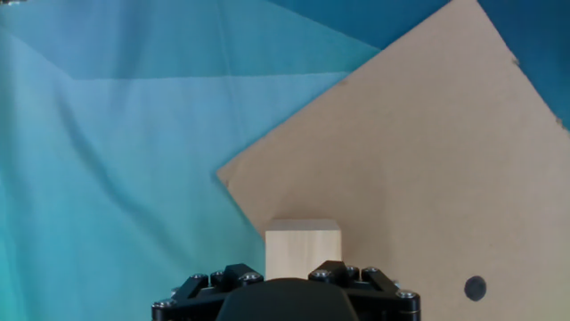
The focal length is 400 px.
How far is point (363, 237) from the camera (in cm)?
37.1
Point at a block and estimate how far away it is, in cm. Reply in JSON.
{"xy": [301, 240], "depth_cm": 31.2}
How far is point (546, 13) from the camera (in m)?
0.379
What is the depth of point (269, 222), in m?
0.371
